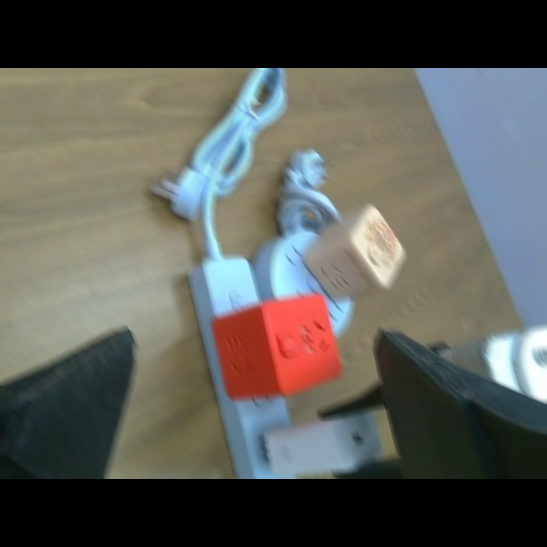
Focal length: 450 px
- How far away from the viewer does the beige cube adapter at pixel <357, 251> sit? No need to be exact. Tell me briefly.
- About 0.35 m.
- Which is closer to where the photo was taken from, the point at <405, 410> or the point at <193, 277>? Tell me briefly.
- The point at <405, 410>, it seems.
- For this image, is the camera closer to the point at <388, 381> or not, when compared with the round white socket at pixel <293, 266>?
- yep
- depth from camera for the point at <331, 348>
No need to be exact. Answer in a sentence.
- The camera is 0.30 m from the point at <331, 348>.
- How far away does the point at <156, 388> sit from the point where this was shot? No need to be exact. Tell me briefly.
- Depth: 0.30 m.
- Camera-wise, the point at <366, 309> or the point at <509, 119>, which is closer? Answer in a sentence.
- The point at <366, 309> is the nearer one.
